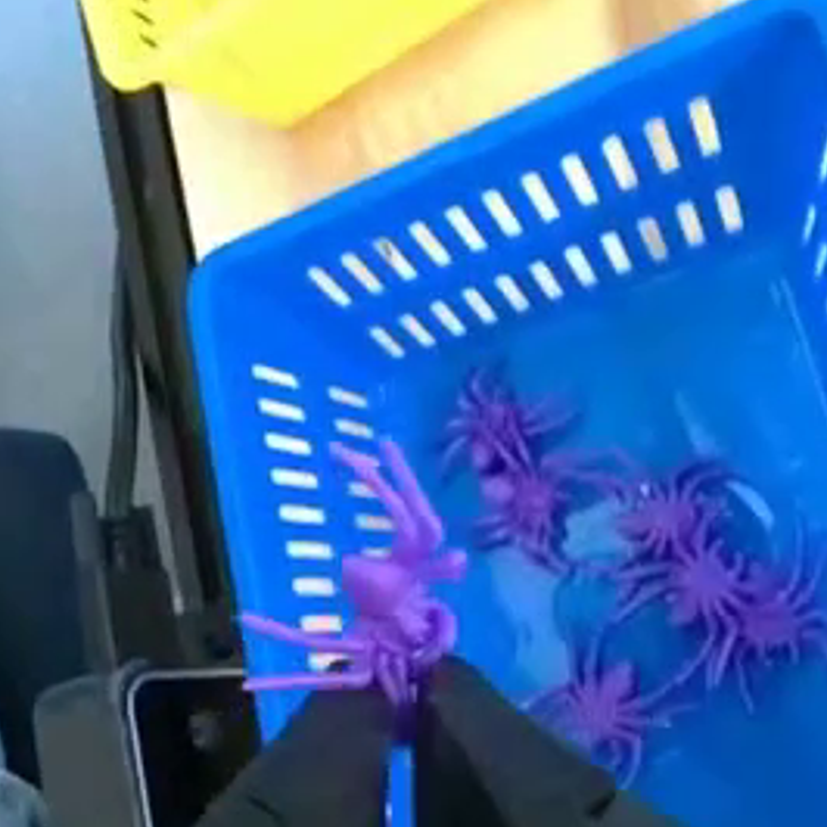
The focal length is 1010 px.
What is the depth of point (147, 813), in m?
0.186
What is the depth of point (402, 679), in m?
0.102
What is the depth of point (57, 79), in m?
1.410
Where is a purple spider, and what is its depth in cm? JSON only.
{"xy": [607, 716], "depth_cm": 19.8}
